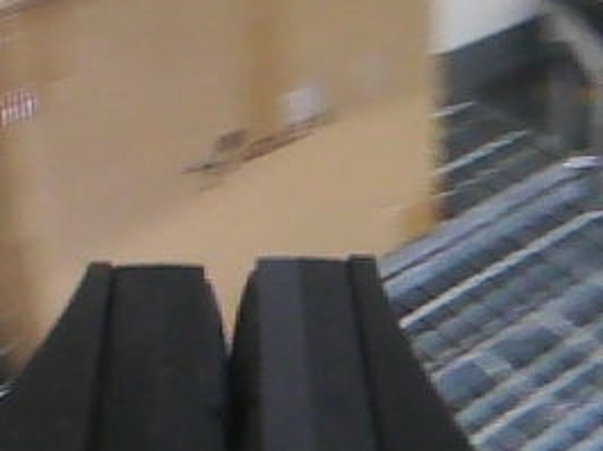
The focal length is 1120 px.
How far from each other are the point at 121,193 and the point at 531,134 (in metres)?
0.681

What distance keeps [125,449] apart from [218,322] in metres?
0.019

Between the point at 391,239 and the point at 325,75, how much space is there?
25.4cm

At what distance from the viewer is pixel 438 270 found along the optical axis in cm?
130.2

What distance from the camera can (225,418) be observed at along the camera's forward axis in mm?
89

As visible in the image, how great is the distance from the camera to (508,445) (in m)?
1.187

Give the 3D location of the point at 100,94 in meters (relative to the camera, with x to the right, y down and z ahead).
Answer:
(-0.167, -0.108, 0.921)

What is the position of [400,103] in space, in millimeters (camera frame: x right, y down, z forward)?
(104, -128, 1176)

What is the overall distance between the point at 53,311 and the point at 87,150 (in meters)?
0.150

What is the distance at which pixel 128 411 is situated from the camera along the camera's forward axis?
0.288 feet

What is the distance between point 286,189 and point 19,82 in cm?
33.3

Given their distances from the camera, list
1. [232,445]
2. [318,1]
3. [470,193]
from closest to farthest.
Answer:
1. [232,445]
2. [318,1]
3. [470,193]

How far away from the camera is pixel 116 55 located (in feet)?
2.990

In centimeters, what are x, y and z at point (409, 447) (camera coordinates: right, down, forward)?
(0.8, 1.6, 8.5)

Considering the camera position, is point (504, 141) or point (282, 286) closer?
point (282, 286)

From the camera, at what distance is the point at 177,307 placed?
0.101 m

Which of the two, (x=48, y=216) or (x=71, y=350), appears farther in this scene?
(x=48, y=216)

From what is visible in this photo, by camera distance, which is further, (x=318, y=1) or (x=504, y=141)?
(x=504, y=141)

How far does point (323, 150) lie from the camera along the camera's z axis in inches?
44.42

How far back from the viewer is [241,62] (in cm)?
100.3

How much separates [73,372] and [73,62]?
82.8 cm

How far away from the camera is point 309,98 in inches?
42.52

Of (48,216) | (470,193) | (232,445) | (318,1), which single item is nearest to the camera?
(232,445)
